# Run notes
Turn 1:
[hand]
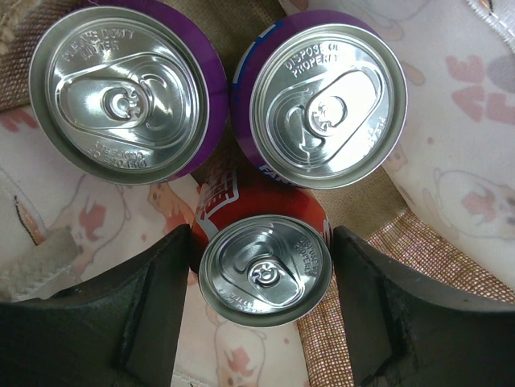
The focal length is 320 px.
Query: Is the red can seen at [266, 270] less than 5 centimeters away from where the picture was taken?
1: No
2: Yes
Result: 1: No
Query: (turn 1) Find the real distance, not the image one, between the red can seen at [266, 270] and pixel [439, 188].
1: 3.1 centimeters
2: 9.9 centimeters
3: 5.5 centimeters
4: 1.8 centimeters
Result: 2: 9.9 centimeters
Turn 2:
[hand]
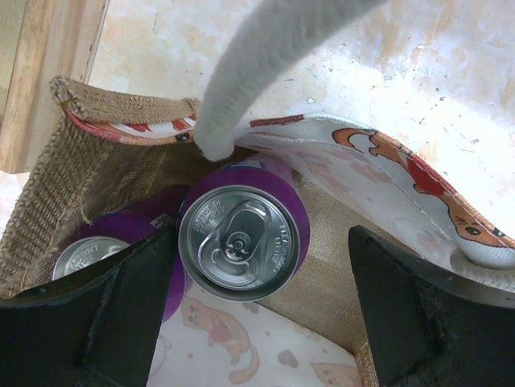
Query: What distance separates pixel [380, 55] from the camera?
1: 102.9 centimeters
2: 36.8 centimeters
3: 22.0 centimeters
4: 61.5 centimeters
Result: 3: 22.0 centimeters
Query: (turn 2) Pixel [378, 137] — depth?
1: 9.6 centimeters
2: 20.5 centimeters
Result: 1: 9.6 centimeters
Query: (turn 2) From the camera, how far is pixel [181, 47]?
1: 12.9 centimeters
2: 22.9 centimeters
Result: 2: 22.9 centimeters
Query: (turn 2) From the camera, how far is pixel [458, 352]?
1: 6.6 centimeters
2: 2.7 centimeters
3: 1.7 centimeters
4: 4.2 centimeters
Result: 1: 6.6 centimeters
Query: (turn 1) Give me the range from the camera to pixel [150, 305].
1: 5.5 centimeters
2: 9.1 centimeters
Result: 2: 9.1 centimeters
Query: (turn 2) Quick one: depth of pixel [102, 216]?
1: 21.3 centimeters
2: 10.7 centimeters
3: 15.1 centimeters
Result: 3: 15.1 centimeters
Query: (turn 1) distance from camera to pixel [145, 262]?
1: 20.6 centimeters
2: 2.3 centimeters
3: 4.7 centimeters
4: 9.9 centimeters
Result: 4: 9.9 centimeters
